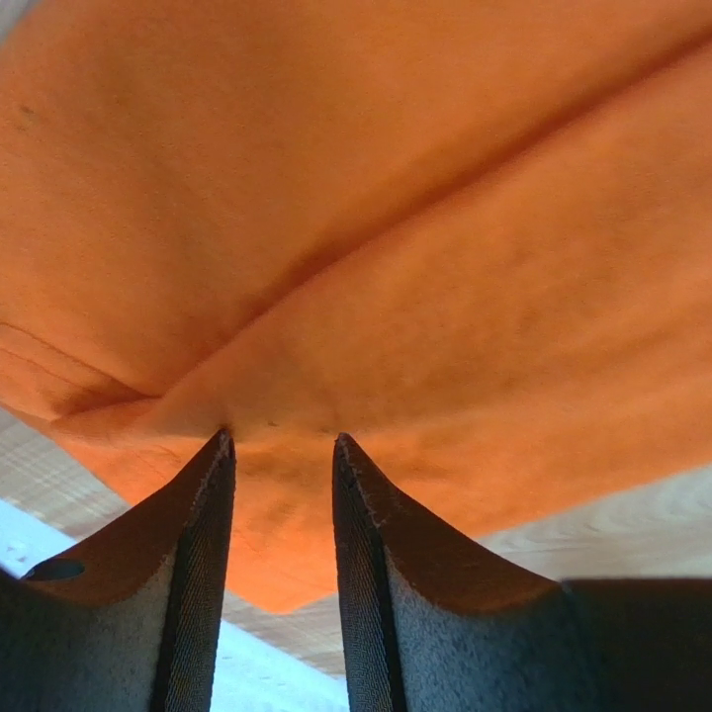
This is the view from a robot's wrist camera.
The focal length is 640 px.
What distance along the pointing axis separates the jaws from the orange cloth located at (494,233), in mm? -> 14 mm.
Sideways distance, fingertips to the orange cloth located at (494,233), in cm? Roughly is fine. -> 4 cm right.
